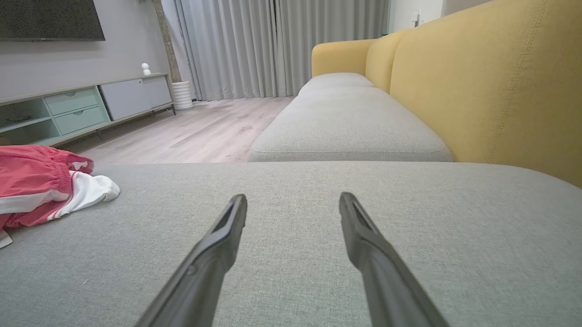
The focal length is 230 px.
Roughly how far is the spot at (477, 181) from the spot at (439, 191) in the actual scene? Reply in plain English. Roughly 3.1 inches in a straight line.
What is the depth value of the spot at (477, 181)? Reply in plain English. The spot at (477, 181) sits about 13.4 inches away.
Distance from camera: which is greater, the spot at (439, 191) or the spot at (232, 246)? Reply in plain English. The spot at (439, 191) is deeper.
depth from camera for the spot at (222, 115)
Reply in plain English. 110.1 inches.
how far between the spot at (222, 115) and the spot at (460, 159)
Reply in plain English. Looks like 101.9 inches.
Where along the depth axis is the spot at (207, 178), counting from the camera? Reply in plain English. Depth: 15.7 inches.
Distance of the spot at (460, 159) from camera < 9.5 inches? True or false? false
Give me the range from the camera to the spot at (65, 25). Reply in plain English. The spot at (65, 25) sits about 77.3 inches away.
